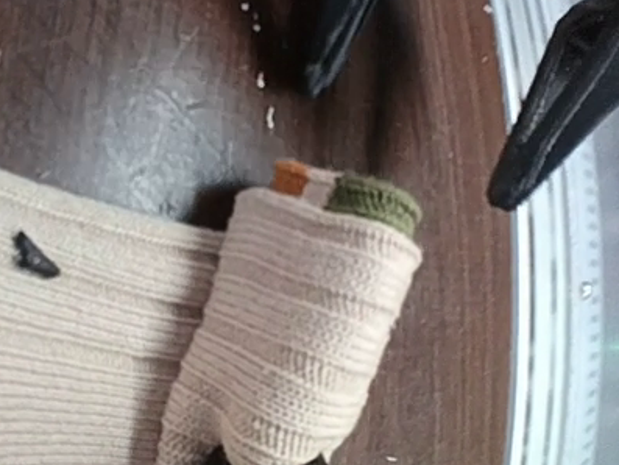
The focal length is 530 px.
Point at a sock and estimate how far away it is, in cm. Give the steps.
Position in the image: (318, 255)
Edge pixels: (191, 348), (362, 407)
Apparent span = √((362 - 191)² + (407 - 348)²) = 181 px
Actual span ≈ 3.2 cm
Depth = focal length × actual span / apparent span = 530 × 3.2 / 181 = 9.4 cm
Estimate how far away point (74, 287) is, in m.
0.085
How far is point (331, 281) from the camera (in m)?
0.085
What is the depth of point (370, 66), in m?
0.155
